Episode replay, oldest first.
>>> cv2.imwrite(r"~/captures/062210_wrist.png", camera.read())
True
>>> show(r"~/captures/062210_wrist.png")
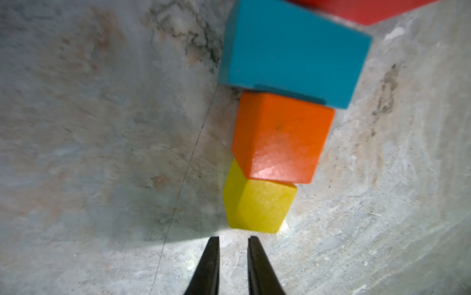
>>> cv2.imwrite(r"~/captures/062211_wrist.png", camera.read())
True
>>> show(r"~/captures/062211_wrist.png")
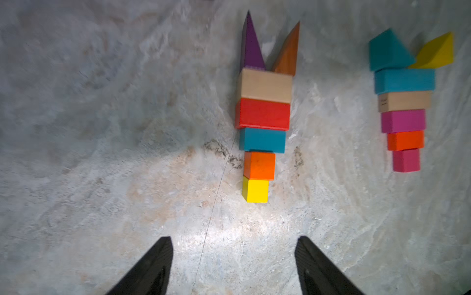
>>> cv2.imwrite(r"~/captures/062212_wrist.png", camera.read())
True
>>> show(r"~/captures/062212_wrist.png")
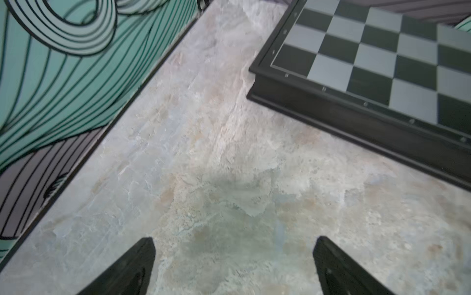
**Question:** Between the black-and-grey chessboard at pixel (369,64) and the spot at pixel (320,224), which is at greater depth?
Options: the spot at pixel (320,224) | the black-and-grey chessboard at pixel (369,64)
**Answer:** the black-and-grey chessboard at pixel (369,64)

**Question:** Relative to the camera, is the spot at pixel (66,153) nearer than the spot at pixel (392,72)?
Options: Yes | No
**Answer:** No

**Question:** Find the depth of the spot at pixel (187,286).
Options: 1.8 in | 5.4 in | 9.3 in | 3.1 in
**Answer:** 5.4 in

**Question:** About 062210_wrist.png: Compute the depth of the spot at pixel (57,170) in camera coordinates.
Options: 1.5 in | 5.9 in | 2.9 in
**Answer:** 2.9 in

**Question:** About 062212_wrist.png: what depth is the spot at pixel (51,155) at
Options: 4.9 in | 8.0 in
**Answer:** 8.0 in

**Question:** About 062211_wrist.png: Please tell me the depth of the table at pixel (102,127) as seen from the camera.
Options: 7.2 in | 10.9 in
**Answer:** 7.2 in

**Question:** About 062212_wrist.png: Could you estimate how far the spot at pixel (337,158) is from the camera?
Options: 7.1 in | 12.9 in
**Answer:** 7.1 in

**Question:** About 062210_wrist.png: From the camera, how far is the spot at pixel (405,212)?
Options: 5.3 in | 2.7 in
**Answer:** 5.3 in

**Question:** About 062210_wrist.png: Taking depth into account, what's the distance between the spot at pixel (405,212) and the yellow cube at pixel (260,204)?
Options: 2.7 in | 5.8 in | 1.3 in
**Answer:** 5.8 in

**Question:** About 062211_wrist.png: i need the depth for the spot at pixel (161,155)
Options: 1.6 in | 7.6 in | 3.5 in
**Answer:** 7.6 in

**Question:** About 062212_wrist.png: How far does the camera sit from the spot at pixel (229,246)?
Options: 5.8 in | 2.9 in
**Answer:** 5.8 in

